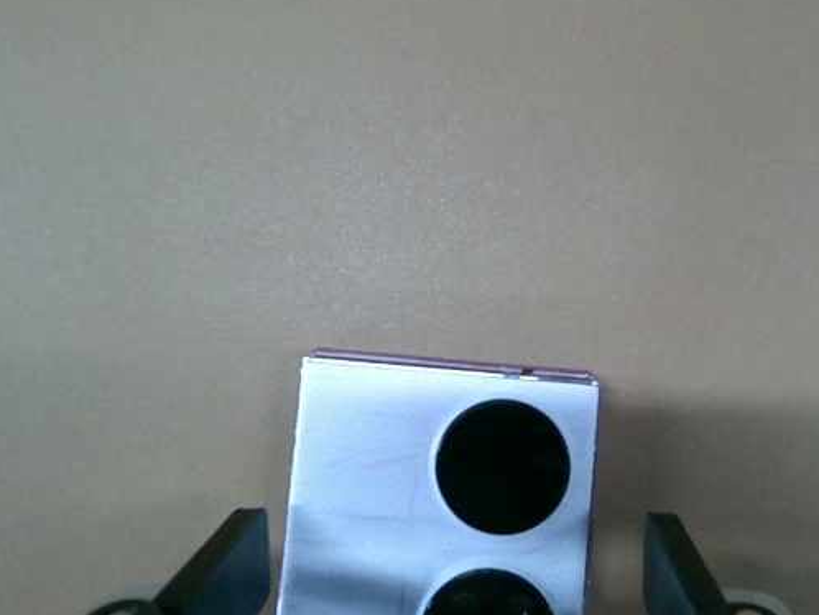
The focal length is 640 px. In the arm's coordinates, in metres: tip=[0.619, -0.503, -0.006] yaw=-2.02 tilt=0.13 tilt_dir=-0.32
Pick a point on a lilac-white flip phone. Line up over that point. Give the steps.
Lilac-white flip phone: pixel (436, 523)
Where the gripper would land: (458, 526)
Error right in the picture ≈ -0.002 m
Error up in the picture ≈ 0.010 m
Picture right, in the arm's axes = (cos(yaw), sin(yaw)) = (cos(-2.02), sin(-2.02)) = (-0.434, -0.901)
Picture up, in the arm's axes = (-sin(yaw), cos(yaw)) = (0.901, -0.434)
Move = error right × picture right + error up × picture up = -0.002 × (-0.434, -0.901) + 0.010 × (0.901, -0.434) = (0.010, -0.003) m
Target = tip + move = (0.619, -0.503) + (0.010, -0.003) = (0.629, -0.506) m
Length of the move = √(0.010² + (-0.003)²) = 0.010 m
Already lined up (within 0.02 m)? 0.010 < 0.02, so yes
